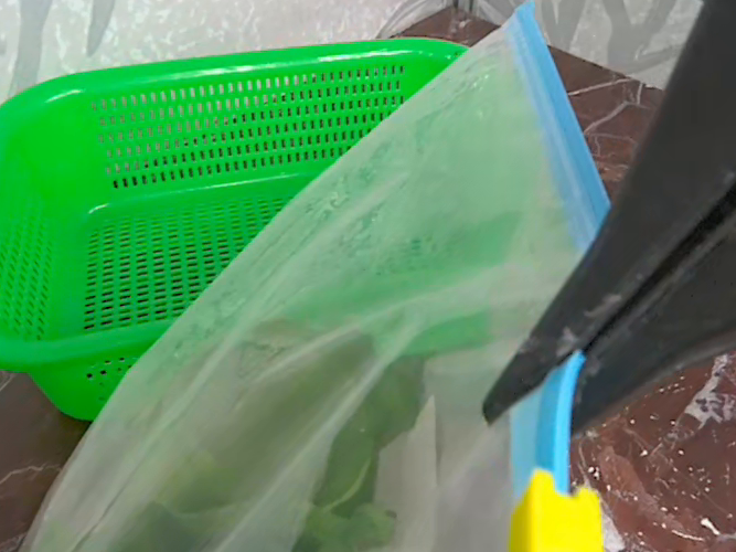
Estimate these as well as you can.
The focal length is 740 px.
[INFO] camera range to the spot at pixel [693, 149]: 4.1 inches
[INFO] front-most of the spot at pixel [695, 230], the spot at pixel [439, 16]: The spot at pixel [695, 230]
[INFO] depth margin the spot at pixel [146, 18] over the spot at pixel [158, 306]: 4.2 inches
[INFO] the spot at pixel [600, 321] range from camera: 4.5 inches
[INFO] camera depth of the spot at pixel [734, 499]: 16.6 inches
